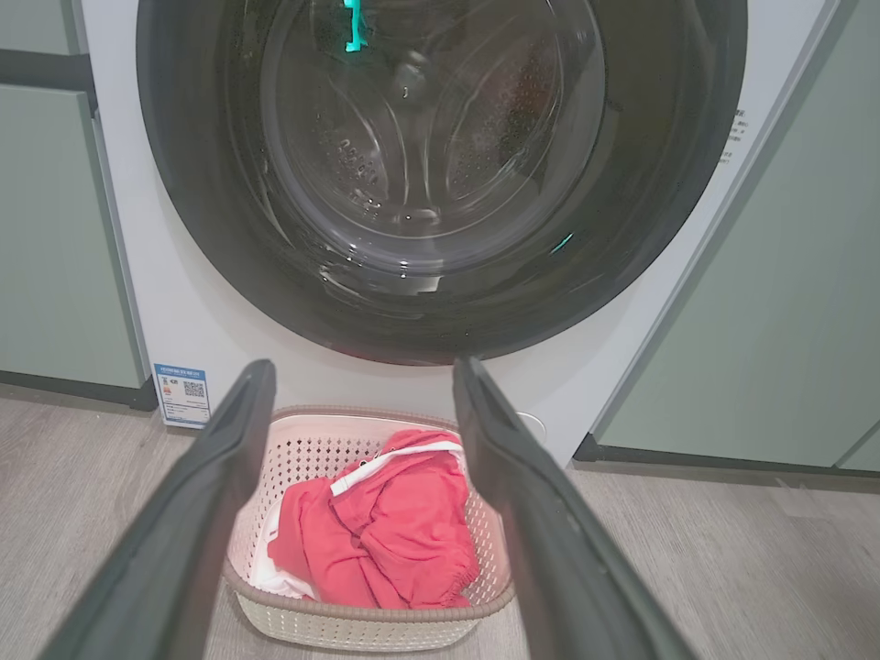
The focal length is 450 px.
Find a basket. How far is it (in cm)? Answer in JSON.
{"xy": [358, 513], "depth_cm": 52.3}
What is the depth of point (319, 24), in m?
0.384
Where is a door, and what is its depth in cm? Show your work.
Position in the image: (434, 138)
Edge pixels: (164, 181), (707, 181)
Size in pixels = 707 - 164 = 543 px
Physical size ≈ 48.4 cm
Depth = focal length · physical size / size in pixels = 450 · 48.4 / 543 = 40.1 cm
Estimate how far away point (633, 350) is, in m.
0.548
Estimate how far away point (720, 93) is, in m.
0.345
